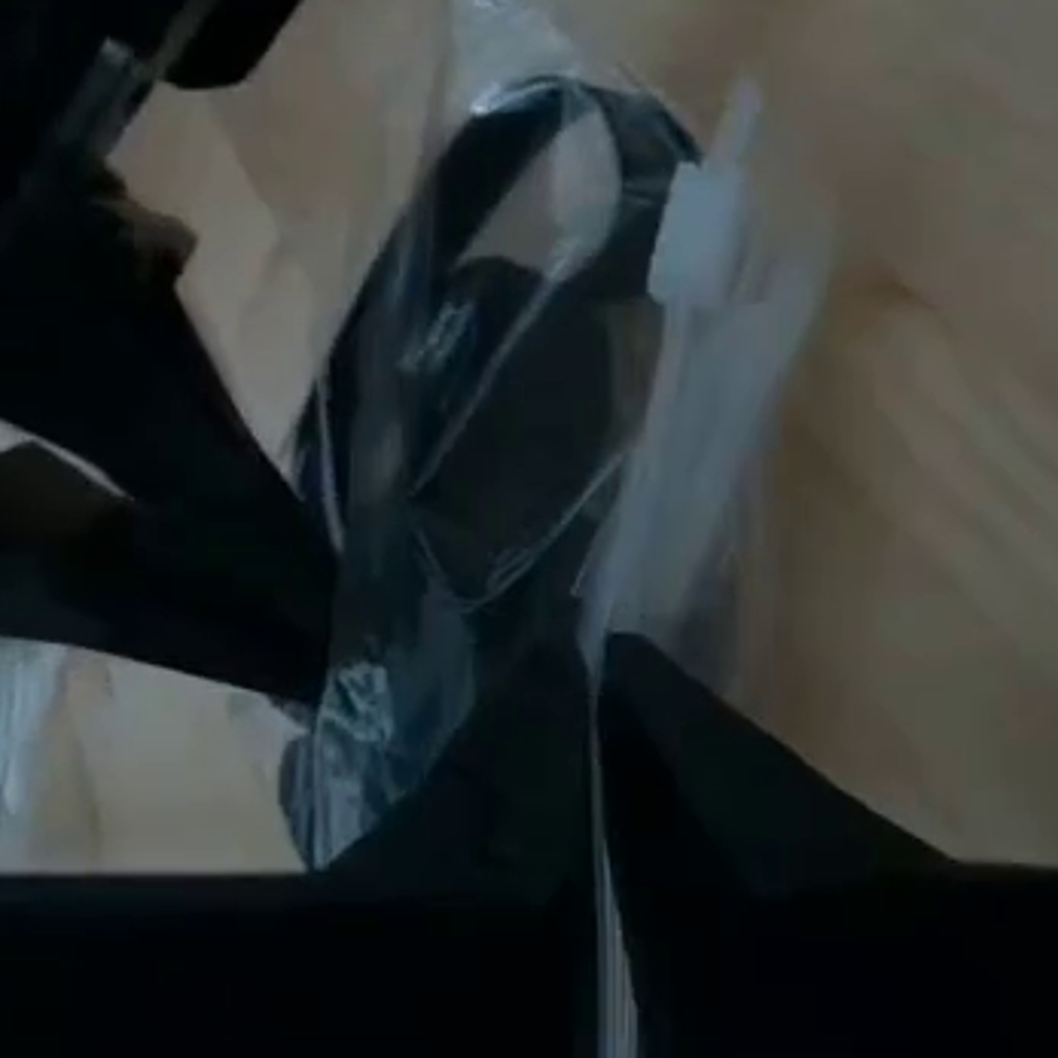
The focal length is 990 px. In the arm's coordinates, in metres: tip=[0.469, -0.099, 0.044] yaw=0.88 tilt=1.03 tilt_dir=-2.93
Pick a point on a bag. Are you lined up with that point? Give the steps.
Bag: pixel (507, 361)
Going straight down, the gripper lands at: (786, 685)
Error right in the picture ≈ -0.034 m
Error up in the picture ≈ 0.050 m
Picture right, in the arm's axes = (cos(yaw), sin(yaw)) = (cos(0.88), sin(0.88)) = (0.637, 0.771)
Picture up, in the arm's axes = (-sin(yaw), cos(yaw)) = (-0.771, 0.637)
Move = error right × picture right + error up × picture up = -0.034 × (0.637, 0.771) + 0.050 × (-0.771, 0.637) = (-0.060, 0.006) m
Goal = tip + move = (0.469, -0.099) + (-0.060, 0.006) = (0.409, -0.093) m
Length of the move = √((-0.060)² + 0.006²) = 0.060 m
Lined up (within 0.02 m)? 0.060 ≥ 0.02, so no
